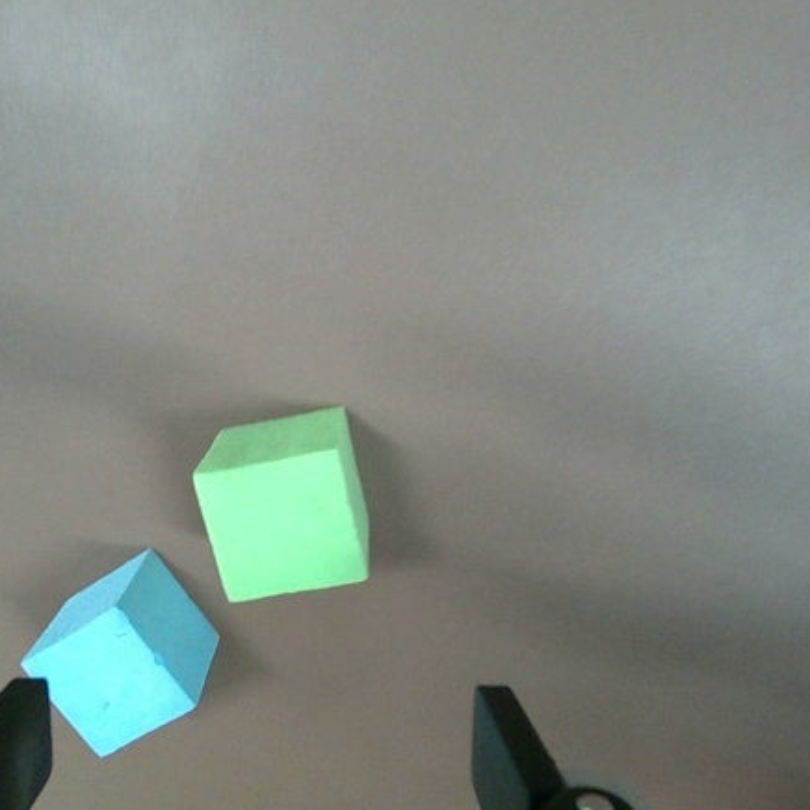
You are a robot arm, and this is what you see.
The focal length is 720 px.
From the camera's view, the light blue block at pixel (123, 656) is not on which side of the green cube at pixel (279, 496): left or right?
right
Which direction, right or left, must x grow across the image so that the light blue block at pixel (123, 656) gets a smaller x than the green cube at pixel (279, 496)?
right
